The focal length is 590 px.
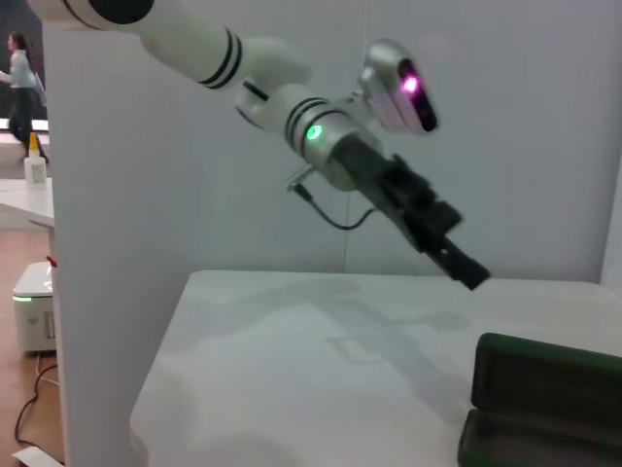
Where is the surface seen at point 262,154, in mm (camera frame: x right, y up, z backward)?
(-74, 110, -796)

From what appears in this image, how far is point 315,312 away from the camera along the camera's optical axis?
0.691m

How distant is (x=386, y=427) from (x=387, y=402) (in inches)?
1.53

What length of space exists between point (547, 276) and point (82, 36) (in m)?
0.729

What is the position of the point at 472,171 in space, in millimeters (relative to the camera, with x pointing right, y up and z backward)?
(220, 90, -837)

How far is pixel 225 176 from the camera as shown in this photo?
2.625ft

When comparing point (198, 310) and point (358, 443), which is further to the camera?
point (198, 310)

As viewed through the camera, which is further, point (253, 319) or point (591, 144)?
point (591, 144)

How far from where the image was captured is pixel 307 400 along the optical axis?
1.650 ft

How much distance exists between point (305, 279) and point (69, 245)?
323 millimetres

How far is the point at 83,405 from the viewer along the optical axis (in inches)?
34.54

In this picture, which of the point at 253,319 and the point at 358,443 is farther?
the point at 253,319

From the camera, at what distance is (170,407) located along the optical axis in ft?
1.570

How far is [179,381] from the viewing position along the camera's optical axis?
1.691 feet

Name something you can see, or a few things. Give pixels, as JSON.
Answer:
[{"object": "case", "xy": [544, 409]}]

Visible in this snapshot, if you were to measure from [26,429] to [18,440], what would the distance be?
0.051 meters

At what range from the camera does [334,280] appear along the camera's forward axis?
2.653ft

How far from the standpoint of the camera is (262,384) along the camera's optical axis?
0.522m
